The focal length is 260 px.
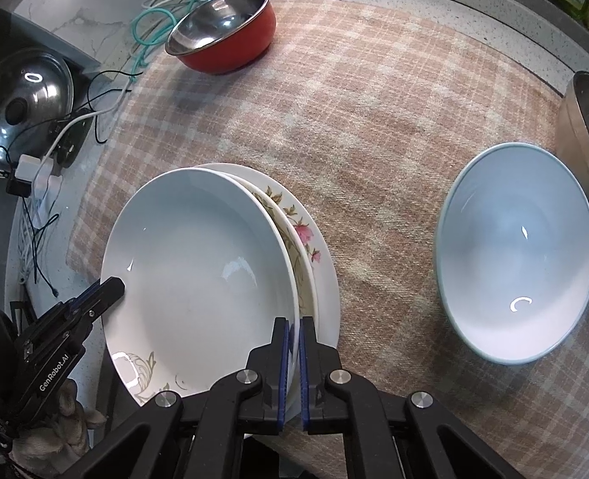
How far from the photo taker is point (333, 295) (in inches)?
5.60

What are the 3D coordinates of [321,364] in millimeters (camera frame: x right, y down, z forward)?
(10, 43, 83)

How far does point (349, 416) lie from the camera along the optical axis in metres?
0.059

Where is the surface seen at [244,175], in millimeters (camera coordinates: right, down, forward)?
(-32, -42, 164)

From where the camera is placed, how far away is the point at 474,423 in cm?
12.7

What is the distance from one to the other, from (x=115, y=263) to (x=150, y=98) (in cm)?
21.5

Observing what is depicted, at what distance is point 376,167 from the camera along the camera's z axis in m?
0.172

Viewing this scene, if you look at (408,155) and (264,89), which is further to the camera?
(264,89)

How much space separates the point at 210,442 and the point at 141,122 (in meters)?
0.328

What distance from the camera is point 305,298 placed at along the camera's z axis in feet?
0.398

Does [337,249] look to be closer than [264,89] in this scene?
Yes

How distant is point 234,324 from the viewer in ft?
0.498

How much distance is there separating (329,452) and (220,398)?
163 millimetres

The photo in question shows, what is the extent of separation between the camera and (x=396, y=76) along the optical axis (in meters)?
0.175

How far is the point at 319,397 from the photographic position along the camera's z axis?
2.67 inches

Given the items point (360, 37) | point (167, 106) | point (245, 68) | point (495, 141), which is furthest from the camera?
point (167, 106)

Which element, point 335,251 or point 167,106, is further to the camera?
point 167,106

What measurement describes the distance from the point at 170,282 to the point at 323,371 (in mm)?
138

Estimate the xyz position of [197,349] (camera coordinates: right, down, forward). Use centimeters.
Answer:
(-6.7, 7.5, 16.0)

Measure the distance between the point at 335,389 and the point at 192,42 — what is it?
0.317m

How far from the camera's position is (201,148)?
219mm

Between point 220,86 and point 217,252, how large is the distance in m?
0.174

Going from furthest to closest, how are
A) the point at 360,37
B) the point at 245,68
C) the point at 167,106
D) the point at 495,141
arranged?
the point at 167,106
the point at 245,68
the point at 360,37
the point at 495,141
